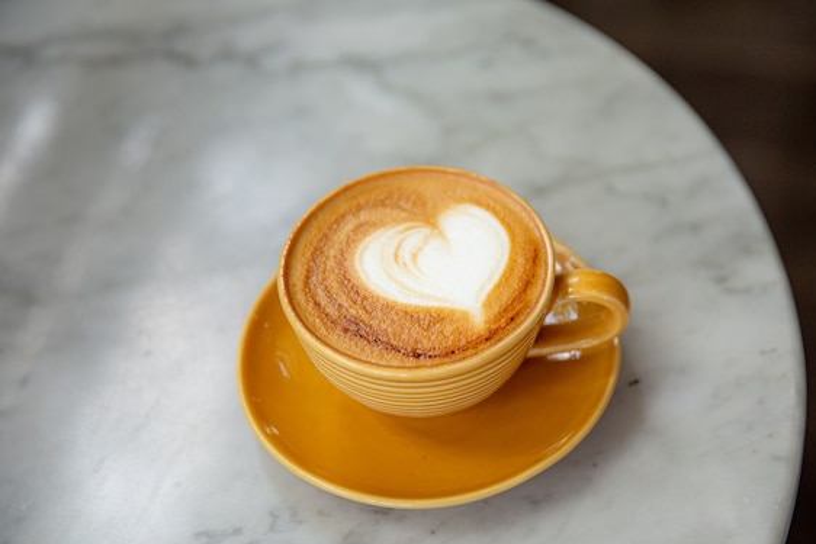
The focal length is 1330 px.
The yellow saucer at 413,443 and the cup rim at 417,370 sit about 55 mm from each other.
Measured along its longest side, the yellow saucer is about 132 mm.
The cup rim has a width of 98 mm.
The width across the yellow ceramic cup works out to 86 mm.
